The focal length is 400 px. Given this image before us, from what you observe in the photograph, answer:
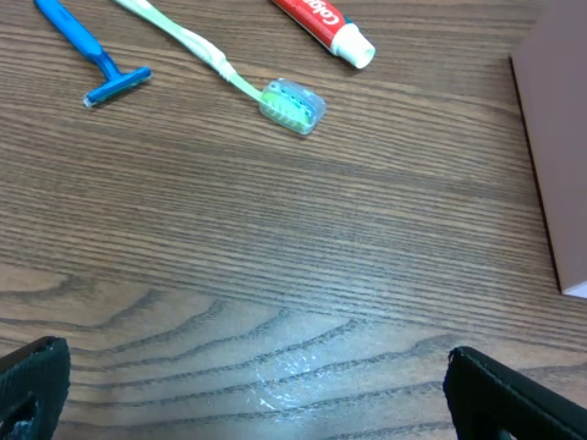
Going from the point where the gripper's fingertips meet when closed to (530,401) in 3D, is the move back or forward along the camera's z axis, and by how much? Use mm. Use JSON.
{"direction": "back", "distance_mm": 23}

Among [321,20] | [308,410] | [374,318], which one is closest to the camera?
[308,410]

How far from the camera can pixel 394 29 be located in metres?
0.302

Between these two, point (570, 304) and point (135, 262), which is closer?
point (135, 262)

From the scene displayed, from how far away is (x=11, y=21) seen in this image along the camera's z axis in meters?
0.245

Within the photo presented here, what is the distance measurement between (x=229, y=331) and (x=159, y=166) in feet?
0.319

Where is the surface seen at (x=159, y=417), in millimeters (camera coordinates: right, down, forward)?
(-54, 80, 156)

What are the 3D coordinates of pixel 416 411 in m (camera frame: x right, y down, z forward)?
(0.052, 0.082, 0.175)

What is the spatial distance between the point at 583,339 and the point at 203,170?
0.684ft

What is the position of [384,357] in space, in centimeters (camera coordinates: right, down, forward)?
(4.1, 6.2, 18.4)

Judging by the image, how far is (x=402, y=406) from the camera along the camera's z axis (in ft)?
0.575

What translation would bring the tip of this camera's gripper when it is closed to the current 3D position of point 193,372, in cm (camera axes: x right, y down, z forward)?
(-3.3, 3.1, 7.2)

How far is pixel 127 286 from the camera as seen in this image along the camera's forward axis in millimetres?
178

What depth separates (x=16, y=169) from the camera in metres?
0.195

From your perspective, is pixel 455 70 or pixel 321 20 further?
pixel 455 70

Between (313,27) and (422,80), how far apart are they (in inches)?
3.24

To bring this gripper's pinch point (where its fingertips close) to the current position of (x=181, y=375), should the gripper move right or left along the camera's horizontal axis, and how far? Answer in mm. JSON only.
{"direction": "left", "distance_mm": 38}

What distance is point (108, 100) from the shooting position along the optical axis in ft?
0.744

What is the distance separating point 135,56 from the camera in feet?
0.811

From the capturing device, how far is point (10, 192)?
18.9cm

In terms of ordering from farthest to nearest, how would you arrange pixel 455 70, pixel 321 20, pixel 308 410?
pixel 455 70 > pixel 321 20 > pixel 308 410

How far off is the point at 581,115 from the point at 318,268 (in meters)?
0.163

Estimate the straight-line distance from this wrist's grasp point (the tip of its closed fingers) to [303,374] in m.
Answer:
0.087

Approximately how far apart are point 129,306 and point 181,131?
0.343 ft

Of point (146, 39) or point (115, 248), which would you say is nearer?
point (115, 248)

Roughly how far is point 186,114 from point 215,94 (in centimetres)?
2.4

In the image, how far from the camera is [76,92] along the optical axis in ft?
0.741
